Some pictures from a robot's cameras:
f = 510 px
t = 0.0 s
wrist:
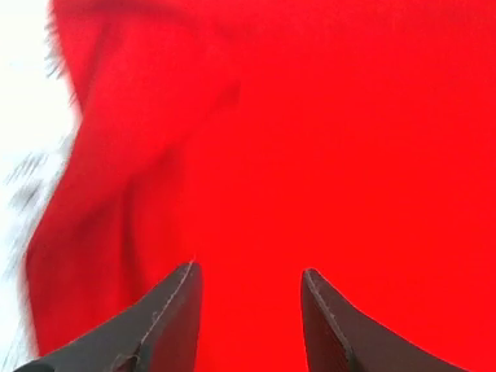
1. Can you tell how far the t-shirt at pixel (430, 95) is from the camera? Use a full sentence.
In camera coordinates, the t-shirt at pixel (430, 95) has a depth of 0.26 m.
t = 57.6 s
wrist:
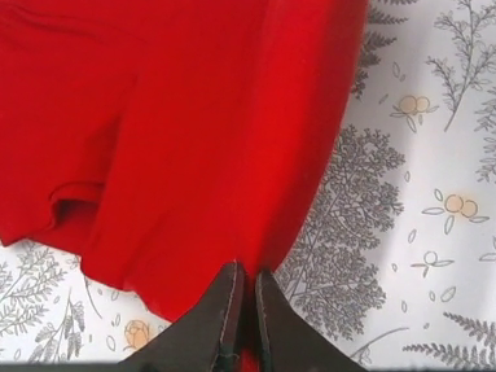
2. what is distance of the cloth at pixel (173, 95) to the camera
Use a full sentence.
The depth at the cloth at pixel (173, 95) is 0.32 m.
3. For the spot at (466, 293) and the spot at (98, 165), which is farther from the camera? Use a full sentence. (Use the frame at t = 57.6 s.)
Looking at the spot at (466, 293) and the spot at (98, 165), the one further back is the spot at (98, 165).
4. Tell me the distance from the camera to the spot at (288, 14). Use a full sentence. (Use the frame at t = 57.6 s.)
From the lens, the spot at (288, 14) is about 0.15 m away.
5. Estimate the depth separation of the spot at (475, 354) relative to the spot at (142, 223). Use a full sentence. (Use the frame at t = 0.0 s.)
The additional distance from the camera to the spot at (475, 354), beyond the spot at (142, 223), is 0.05 m.
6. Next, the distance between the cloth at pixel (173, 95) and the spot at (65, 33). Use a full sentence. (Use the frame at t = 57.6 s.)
A string stretched from the cloth at pixel (173, 95) to the spot at (65, 33) would measure 0.10 m.
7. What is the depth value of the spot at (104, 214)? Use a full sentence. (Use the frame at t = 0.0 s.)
Along the camera's viewing axis, the spot at (104, 214) is 0.23 m out.
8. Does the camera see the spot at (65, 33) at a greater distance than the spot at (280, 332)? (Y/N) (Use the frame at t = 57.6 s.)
Y
